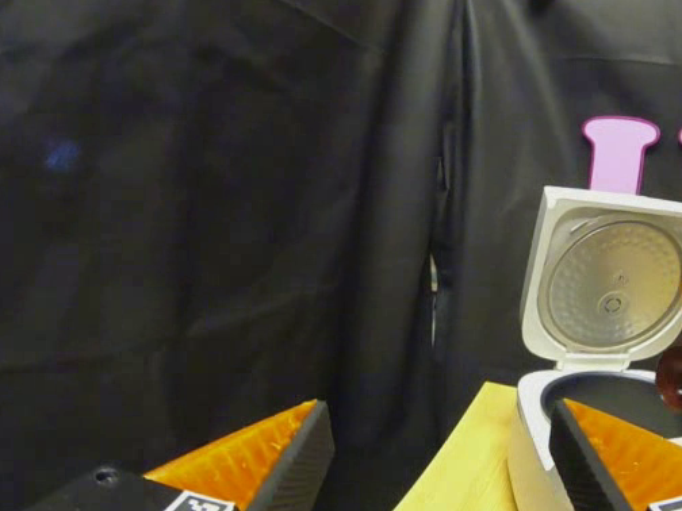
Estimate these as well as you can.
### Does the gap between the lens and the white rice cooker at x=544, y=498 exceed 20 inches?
no

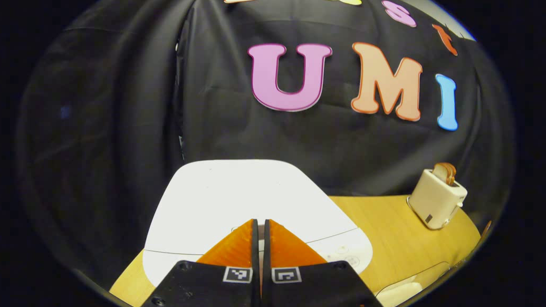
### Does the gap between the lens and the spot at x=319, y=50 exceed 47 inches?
no

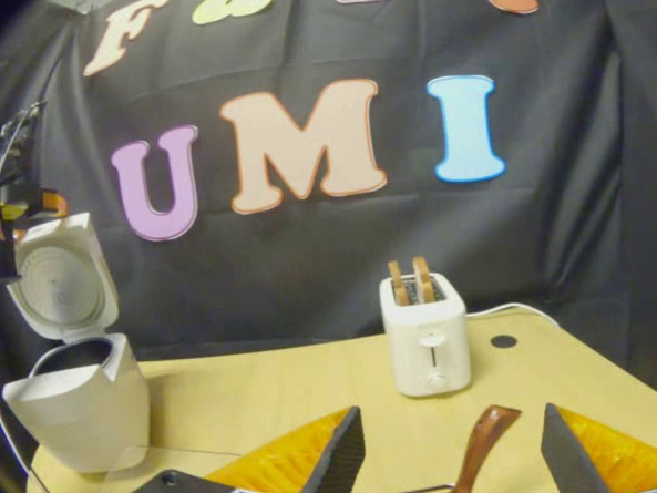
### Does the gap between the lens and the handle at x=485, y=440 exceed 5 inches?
yes

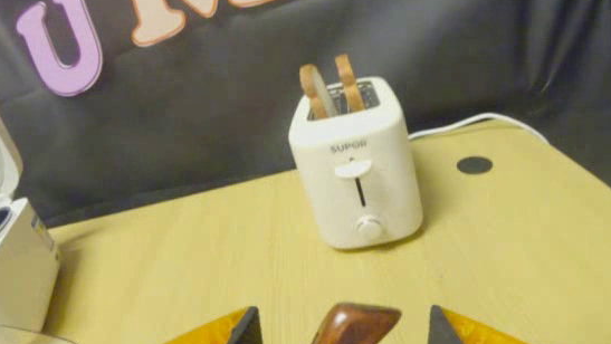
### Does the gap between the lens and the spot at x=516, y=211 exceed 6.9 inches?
yes

